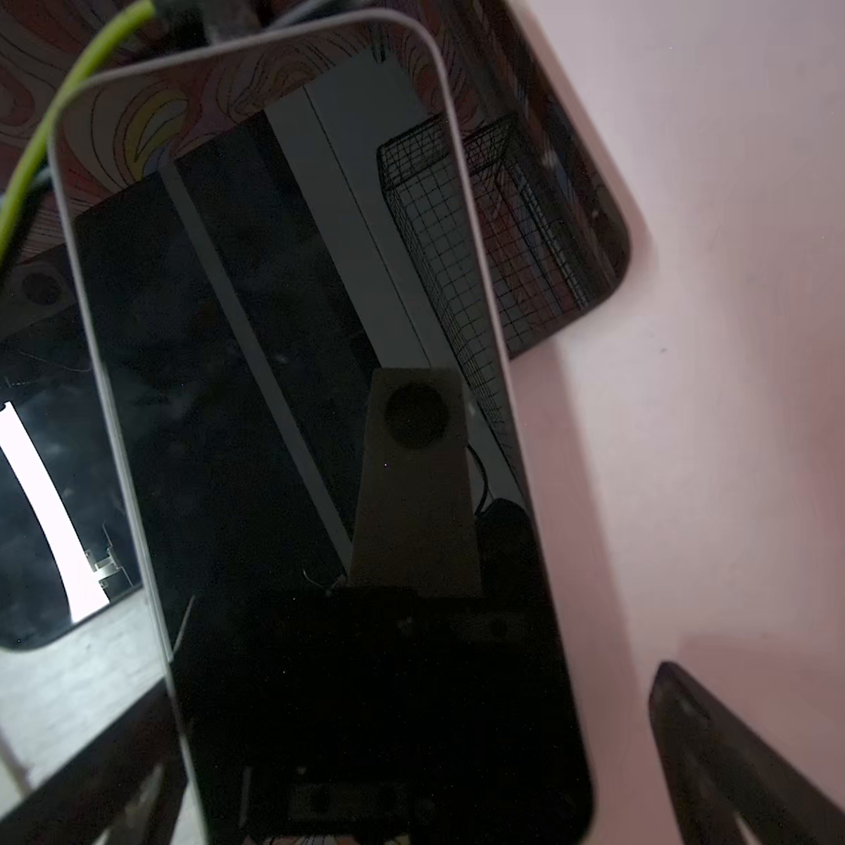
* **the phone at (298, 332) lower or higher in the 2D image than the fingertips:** higher
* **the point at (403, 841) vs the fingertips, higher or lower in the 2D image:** lower
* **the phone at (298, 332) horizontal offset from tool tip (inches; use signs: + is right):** -1.1
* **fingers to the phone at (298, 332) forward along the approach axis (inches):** 1.2
